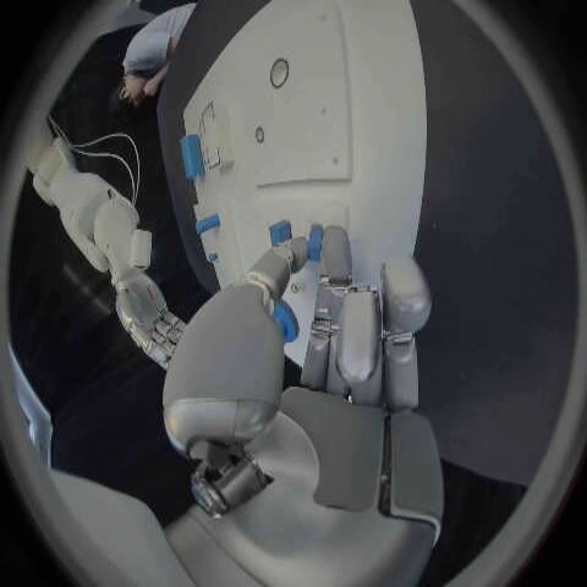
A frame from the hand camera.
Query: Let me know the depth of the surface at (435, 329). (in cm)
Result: Close to 10.7 centimeters.
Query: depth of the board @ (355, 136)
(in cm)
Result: Roughly 9.1 centimeters.
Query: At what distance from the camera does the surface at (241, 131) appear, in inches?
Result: Roughly 5.7 inches.
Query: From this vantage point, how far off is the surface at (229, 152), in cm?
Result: 16.5 centimeters, roughly.
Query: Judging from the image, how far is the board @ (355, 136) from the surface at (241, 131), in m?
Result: Around 0.127 meters, point to point.
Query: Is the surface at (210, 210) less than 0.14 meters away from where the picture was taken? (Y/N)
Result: N
